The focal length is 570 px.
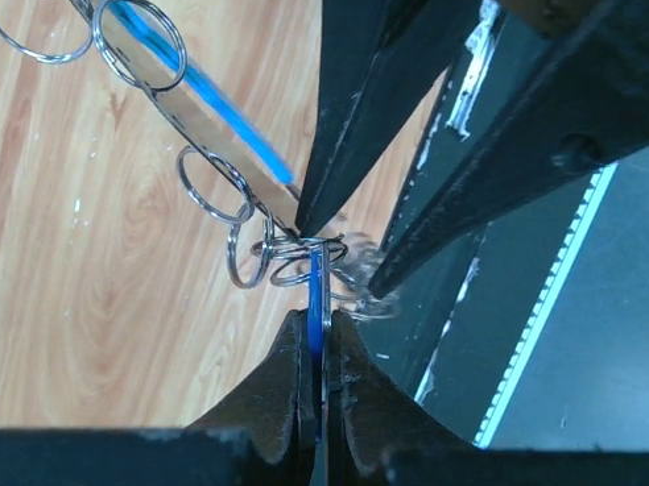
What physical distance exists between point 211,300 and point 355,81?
321mm

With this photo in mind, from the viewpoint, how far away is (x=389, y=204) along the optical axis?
400 mm

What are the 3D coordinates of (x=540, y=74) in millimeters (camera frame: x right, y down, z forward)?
(33, -26, 88)

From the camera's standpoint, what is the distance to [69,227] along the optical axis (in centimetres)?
40.4

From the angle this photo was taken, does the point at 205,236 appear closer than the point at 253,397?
No

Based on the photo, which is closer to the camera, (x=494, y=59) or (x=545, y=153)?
(x=545, y=153)

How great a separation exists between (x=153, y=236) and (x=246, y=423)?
0.347 m

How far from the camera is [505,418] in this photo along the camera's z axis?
16.71 inches

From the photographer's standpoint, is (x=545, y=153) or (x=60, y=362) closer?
(x=545, y=153)

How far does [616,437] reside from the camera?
426 millimetres

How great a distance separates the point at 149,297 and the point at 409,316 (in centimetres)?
18.9

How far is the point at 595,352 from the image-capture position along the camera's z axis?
1.359ft

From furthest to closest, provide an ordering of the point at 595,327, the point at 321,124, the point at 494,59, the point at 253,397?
the point at 595,327, the point at 494,59, the point at 321,124, the point at 253,397

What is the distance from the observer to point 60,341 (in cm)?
42.0

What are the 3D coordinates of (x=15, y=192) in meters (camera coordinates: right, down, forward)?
(-0.218, -0.035, 0.400)

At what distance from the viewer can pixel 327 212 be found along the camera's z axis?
15.3 cm

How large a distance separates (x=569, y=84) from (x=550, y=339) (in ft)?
1.201

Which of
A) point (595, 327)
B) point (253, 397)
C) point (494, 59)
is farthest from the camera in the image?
point (595, 327)

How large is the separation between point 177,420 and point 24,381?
11.9 cm

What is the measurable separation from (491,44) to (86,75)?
0.893 feet

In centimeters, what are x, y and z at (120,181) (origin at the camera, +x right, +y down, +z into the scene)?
(-14.2, -4.3, 39.8)

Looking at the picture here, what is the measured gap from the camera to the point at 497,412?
42.4 centimetres

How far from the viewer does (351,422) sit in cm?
8.0
